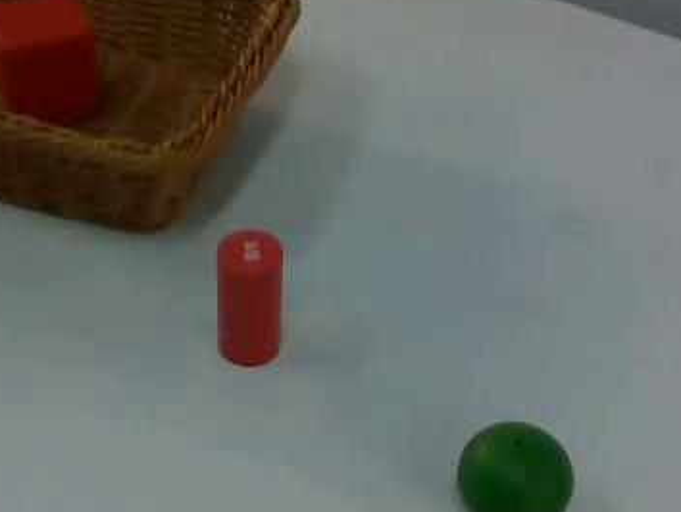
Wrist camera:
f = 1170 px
the red cylinder physical width: 1.1 in
deeper object, the green ball vs the cube: the cube
